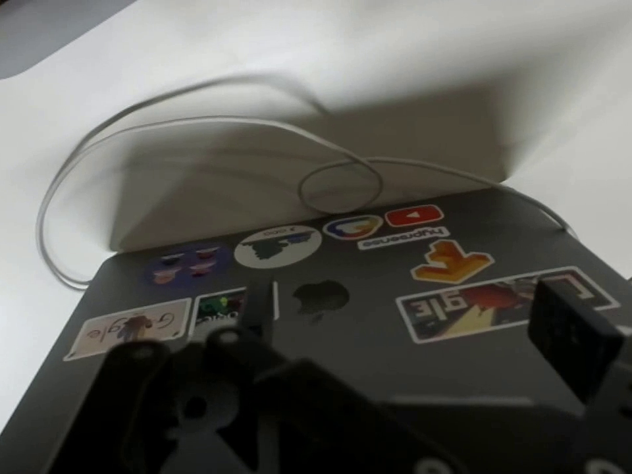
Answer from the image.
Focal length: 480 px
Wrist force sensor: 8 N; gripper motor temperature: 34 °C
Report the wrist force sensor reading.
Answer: The wrist force sensor reads 8 N.
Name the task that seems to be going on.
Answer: Possibly reaching toward the laptop; it's unclear.
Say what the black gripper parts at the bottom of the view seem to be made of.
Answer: Probably black plastic.
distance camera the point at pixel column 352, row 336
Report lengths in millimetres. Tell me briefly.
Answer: Roughly 240 mm from the viewpoint.
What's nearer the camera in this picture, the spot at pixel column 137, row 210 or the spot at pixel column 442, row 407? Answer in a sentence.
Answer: It's the spot at pixel column 442, row 407.
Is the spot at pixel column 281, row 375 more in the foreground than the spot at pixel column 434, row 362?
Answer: yes
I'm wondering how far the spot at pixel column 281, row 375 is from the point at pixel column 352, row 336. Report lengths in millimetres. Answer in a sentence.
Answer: My estimate is 151 mm.
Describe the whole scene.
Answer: A closed dark grey laptop covered in colourful stickers lies on a white surface, with a thin pale cable looping behind it. Black gripper parts reach in from the bottom of the view. The laptop casts a dark shadow on the surface behind it.
